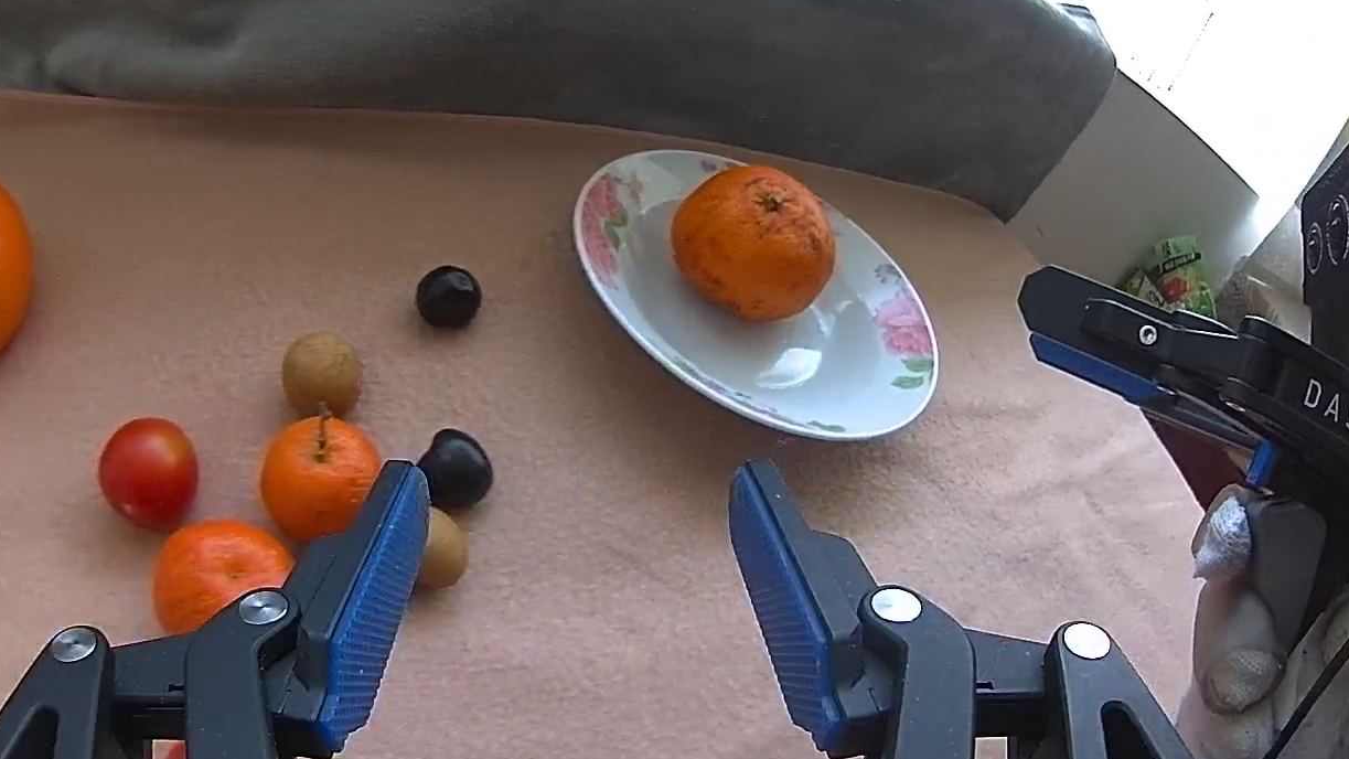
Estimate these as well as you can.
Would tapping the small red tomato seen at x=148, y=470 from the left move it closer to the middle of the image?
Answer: yes
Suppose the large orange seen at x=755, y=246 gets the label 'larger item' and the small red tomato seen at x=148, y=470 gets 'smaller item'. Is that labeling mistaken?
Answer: no
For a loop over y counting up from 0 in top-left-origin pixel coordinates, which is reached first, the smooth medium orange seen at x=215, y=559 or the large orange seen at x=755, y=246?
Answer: the large orange
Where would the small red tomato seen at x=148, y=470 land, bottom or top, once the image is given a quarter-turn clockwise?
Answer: top
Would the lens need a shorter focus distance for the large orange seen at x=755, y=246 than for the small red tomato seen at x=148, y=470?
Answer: no
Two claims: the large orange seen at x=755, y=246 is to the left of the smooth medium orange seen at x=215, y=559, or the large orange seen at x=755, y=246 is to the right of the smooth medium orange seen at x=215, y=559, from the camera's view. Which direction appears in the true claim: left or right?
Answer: right
